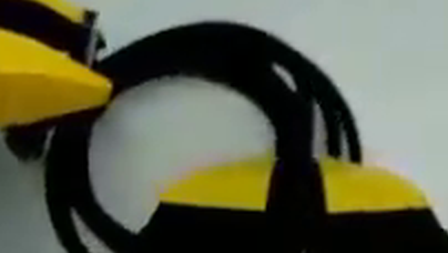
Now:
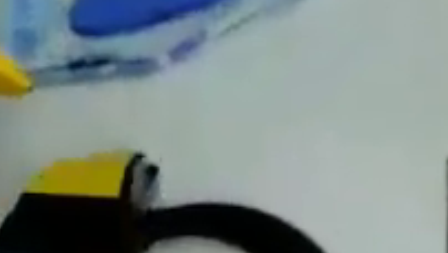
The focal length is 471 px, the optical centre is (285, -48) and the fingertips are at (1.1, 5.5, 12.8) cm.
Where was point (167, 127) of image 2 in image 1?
out of view
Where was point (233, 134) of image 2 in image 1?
out of view
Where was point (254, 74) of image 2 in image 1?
out of view
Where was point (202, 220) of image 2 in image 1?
[155, 57]
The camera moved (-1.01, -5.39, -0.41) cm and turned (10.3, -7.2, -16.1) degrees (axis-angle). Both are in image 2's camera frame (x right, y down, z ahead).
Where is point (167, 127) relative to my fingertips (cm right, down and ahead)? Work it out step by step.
Same point in image 1: out of view, so can't triangulate
Depth by eye ≈ 22.3 cm
Right of the camera ≈ -6.0 cm
Down from the camera ≈ 8.9 cm
From the fingertips = (right, down, depth) − fingertips = (-6.0, 8.9, 22.3) − (1.1, 5.5, 12.8) = (-7.1, 3.4, 9.5) cm
Is that point where the fingertips would close? no
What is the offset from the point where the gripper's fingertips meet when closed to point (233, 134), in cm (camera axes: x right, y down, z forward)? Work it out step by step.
Same point in image 1: out of view, so can't triangulate
Depth by eye ≈ 21.9 cm
Right of the camera ≈ -2.5 cm
Down from the camera ≈ 9.0 cm
From the fingertips = (right, down, depth) − fingertips = (-2.5, 9.0, 21.9) − (1.1, 5.5, 12.8) = (-3.6, 3.5, 9.1) cm
Is that point where the fingertips would close? no
